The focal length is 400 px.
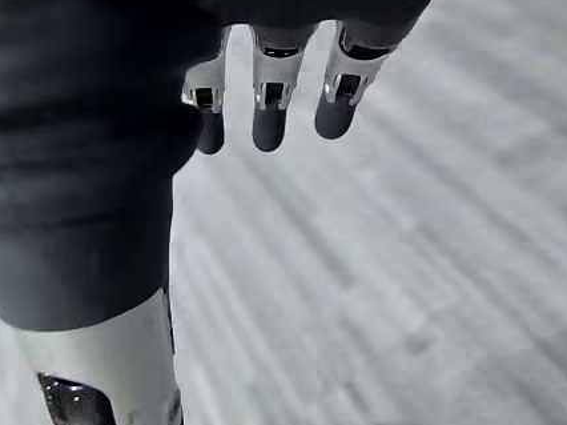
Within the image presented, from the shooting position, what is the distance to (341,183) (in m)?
0.729

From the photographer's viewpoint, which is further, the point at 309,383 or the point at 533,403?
the point at 309,383

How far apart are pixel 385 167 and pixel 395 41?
60.1cm

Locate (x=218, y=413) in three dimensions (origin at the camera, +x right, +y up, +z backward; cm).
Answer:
(-12.8, -40.4, -77.9)

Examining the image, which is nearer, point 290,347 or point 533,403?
point 533,403

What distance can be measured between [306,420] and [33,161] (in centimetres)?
72.1

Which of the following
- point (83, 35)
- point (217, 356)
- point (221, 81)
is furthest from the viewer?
point (217, 356)

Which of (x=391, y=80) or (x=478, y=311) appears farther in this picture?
(x=391, y=80)

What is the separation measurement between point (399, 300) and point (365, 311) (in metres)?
0.057

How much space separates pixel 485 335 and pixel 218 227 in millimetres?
524

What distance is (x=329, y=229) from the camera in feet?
2.372

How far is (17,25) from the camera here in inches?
1.67

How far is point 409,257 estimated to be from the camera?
2.089ft

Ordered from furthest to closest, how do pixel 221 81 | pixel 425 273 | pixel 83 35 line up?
pixel 425 273
pixel 221 81
pixel 83 35

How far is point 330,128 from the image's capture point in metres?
0.175

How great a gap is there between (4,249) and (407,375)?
63.5 cm

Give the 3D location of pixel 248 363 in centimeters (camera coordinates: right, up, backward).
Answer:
(-6.8, -29.1, -76.3)

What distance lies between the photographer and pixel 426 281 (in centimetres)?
61.5

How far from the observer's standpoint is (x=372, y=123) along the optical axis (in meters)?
0.723

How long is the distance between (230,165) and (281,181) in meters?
0.148

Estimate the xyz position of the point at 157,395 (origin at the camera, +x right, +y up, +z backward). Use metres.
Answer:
(-0.019, -0.029, -0.059)

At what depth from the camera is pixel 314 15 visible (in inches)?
3.20

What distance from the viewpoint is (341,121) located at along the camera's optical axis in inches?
6.71
